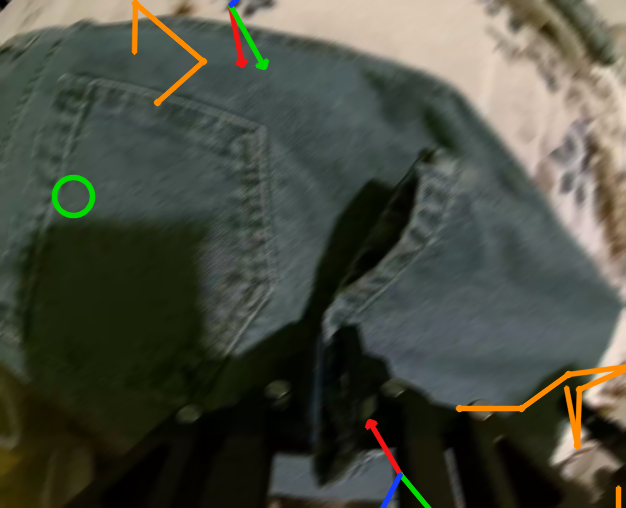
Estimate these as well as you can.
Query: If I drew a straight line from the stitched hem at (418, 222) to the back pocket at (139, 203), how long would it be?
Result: about 12.1 centimetres
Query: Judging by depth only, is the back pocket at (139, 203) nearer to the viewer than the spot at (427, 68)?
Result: yep
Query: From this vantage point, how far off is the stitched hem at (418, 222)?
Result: about 11.3 centimetres
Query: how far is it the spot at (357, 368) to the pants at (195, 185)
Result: about 9.8 centimetres
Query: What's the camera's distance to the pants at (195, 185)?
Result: about 11.4 centimetres
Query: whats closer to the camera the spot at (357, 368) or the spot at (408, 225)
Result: the spot at (357, 368)
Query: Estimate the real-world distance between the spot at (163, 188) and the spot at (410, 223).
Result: about 10.7 centimetres
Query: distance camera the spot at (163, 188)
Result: about 11.0 centimetres
